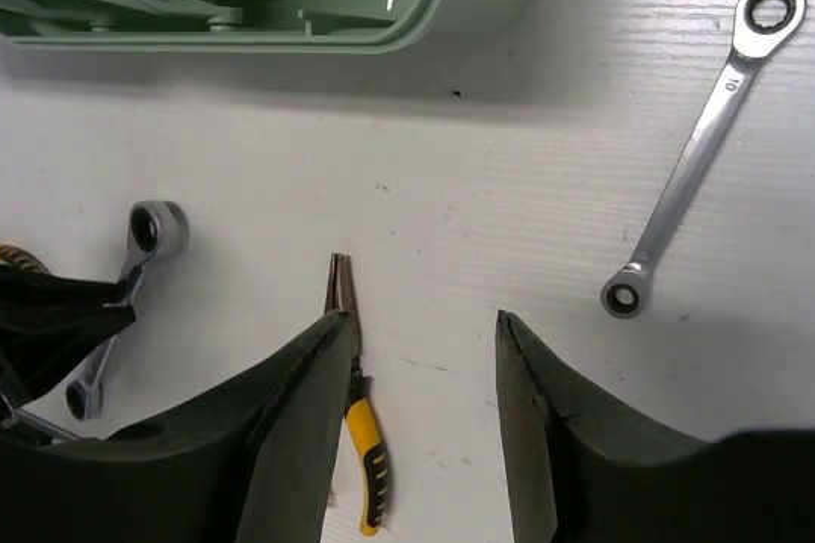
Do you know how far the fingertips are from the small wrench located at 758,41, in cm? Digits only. 15.8
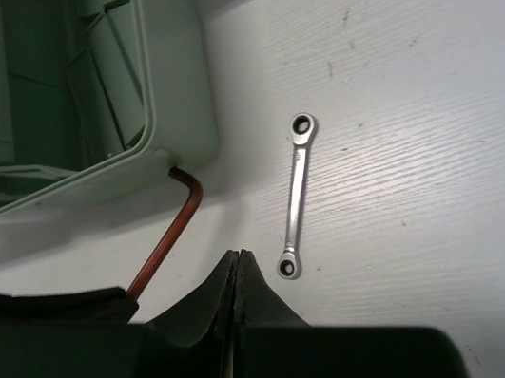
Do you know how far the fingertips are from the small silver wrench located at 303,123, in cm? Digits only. 19.6
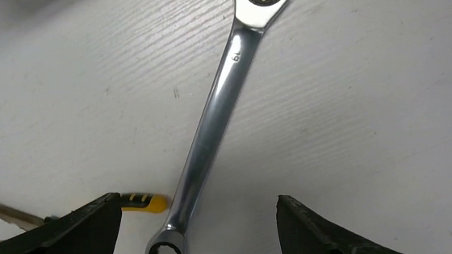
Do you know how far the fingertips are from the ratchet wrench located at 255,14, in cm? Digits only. 12.6
